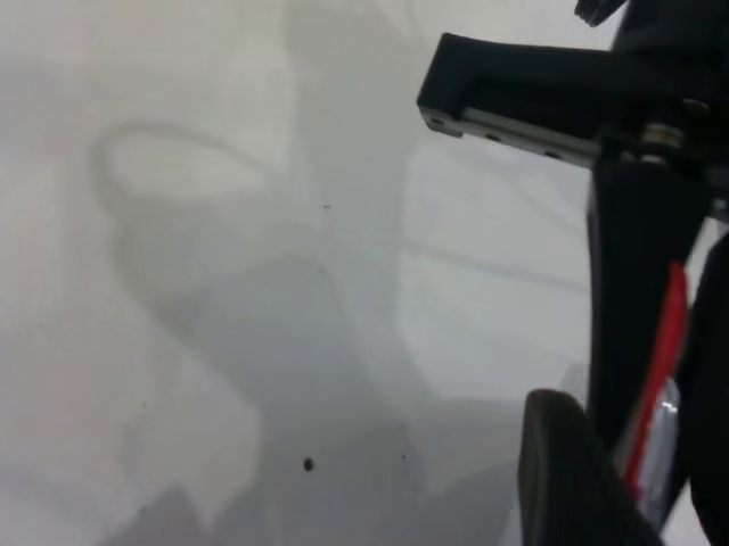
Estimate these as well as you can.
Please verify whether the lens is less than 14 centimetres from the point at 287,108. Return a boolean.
false

